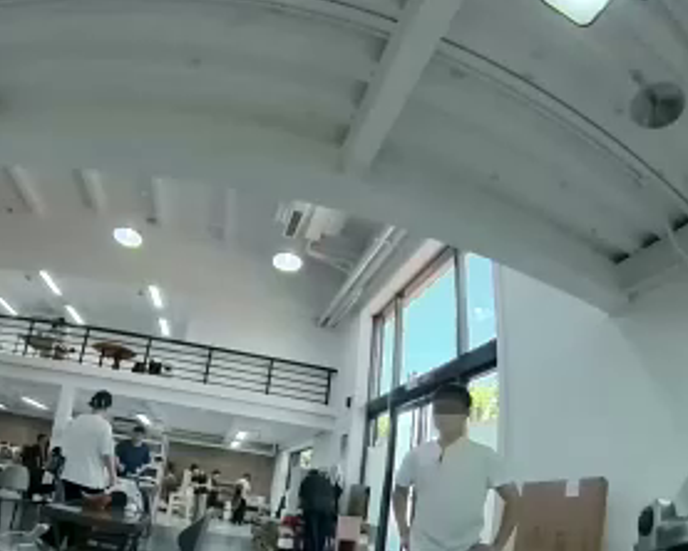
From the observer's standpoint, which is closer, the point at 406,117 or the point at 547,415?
the point at 406,117

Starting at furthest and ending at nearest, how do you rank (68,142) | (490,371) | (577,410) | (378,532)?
(378,532), (490,371), (577,410), (68,142)

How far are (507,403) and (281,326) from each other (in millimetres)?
4635

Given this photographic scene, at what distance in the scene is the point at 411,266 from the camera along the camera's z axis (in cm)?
584.9

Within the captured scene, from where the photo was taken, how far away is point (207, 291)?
6759mm

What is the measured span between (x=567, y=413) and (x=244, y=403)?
4.810m

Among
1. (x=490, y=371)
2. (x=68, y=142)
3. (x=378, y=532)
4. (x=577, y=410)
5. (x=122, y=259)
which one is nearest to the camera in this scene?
(x=68, y=142)

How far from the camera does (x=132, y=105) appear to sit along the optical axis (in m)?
1.660

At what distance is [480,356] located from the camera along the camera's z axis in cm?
394.8

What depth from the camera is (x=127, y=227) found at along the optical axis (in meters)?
5.895

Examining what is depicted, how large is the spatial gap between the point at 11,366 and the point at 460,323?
7.239 m

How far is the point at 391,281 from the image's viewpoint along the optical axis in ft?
20.021

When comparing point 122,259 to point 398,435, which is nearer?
point 398,435

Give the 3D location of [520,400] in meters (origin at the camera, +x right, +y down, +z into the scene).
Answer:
(1.446, 0.905, 2.884)

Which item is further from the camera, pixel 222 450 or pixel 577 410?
pixel 222 450

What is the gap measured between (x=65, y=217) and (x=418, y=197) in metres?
7.535

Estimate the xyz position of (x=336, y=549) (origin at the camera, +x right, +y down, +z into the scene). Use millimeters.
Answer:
(60, 3684, 4247)

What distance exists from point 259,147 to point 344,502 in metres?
5.180

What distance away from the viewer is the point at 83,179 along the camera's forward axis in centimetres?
612.0

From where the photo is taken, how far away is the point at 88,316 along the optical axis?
6.526 metres

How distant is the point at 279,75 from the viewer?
5.319ft

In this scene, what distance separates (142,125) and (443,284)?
4.354m

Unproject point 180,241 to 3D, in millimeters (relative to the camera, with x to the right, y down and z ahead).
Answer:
(-3080, -784, 7059)
